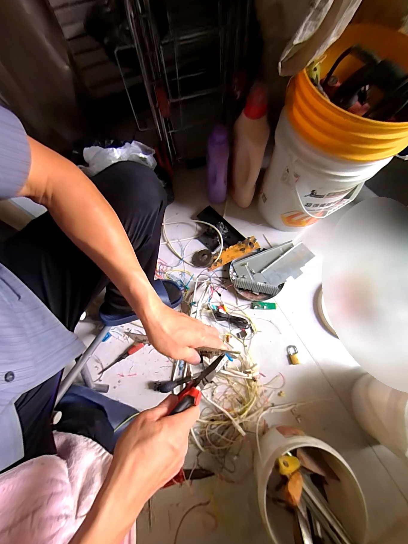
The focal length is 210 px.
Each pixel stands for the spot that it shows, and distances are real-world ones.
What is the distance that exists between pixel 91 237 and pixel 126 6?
67.4 centimetres

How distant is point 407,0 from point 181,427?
2.745 feet

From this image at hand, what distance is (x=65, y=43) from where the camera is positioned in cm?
55.3

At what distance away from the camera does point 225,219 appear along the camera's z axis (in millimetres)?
842

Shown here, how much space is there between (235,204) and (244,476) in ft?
3.006

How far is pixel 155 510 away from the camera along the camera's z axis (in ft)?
1.857

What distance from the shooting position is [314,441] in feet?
1.662

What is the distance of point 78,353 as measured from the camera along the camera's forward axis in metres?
0.382

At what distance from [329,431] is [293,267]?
1.672 ft

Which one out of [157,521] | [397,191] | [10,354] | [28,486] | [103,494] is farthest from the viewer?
[397,191]

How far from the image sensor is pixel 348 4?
0.344 m

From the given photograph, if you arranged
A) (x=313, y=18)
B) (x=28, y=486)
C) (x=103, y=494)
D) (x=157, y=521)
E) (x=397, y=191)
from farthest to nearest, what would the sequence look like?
(x=397, y=191) → (x=157, y=521) → (x=313, y=18) → (x=28, y=486) → (x=103, y=494)

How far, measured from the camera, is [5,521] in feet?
0.833

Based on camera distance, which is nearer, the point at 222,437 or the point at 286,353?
the point at 222,437

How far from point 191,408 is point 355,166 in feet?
1.978

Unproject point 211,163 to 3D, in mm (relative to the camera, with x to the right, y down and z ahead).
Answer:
(23, -342, 656)

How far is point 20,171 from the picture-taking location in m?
0.222

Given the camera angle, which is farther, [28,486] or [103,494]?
[28,486]

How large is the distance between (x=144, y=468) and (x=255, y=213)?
79.9 centimetres

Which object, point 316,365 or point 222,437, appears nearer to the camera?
point 222,437

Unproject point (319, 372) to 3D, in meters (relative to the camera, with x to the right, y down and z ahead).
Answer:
(0.373, 0.327, 0.676)

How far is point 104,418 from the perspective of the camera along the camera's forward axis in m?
0.541

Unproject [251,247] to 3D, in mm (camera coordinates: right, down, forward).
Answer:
(173, -89, 760)
